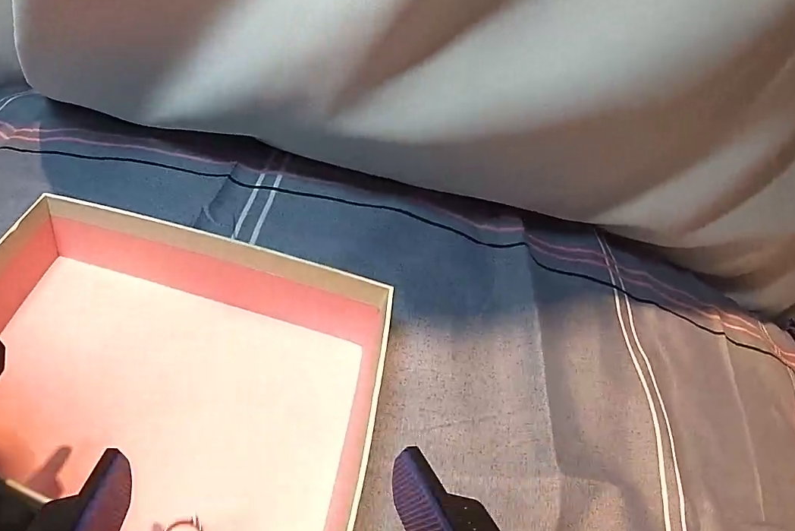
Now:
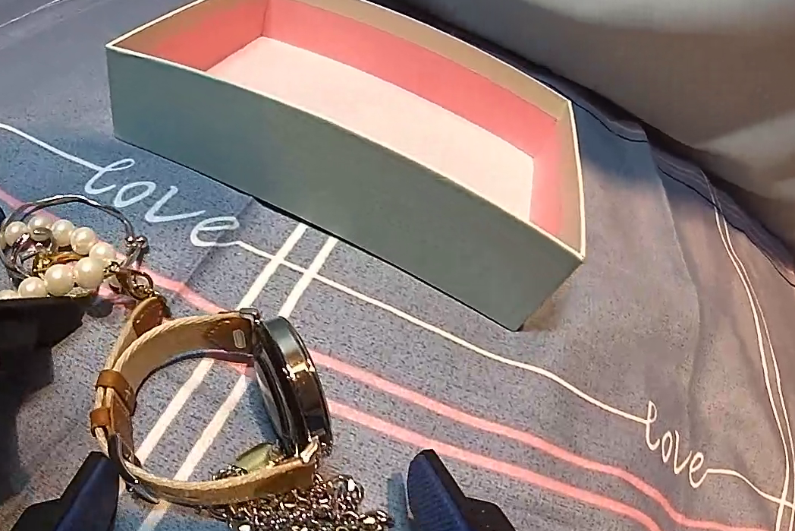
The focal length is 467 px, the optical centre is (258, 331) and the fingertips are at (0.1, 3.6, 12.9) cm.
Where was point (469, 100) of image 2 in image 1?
[276, 303]
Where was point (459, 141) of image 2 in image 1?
[265, 363]
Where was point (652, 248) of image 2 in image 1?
[510, 428]
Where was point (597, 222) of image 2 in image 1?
[434, 418]
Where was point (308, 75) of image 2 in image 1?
[102, 315]
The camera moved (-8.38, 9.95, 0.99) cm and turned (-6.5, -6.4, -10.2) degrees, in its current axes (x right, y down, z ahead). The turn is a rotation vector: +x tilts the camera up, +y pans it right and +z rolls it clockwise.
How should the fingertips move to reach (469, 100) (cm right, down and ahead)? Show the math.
Same point in image 1: (276, 303)
Lens distortion: too large to triangulate
Depth ≈ 23.5 cm
Right of the camera ≈ 12.6 cm
Down from the camera ≈ -13.8 cm
From the fingertips = (right, down, depth) - fingertips = (12.6, -13.8, 23.5) - (0.1, 3.6, 12.9) = (12.5, -17.4, 10.6) cm
Between the fingers? no
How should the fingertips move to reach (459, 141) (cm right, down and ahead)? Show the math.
Same point in image 1: (265, 363)
Lens distortion: too large to triangulate
Depth ≈ 23.1 cm
Right of the camera ≈ 11.3 cm
Down from the camera ≈ -10.7 cm
From the fingertips = (right, down, depth) - fingertips = (11.3, -10.7, 23.1) - (0.1, 3.6, 12.9) = (11.2, -14.3, 10.2) cm
Between the fingers? no
